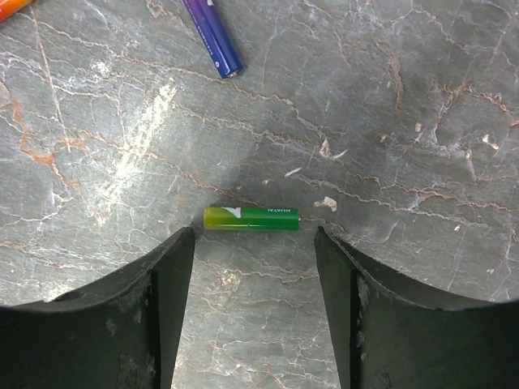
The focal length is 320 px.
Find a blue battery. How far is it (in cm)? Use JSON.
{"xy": [213, 36], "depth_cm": 12.4}
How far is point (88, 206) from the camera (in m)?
0.15
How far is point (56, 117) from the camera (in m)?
0.14
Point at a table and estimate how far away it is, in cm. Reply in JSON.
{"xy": [422, 105], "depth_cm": 13.8}
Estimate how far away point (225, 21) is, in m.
0.13
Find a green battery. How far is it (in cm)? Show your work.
Position in the image: (250, 219)
Opposite edges: (203, 218), (299, 219)
Apparent size = √((299 − 203)² + (219 − 218)²) = 96 px
True size ≈ 4.4 cm
Depth = focal length × true size / apparent size = 320 × 4.4 / 96 = 14.7 cm
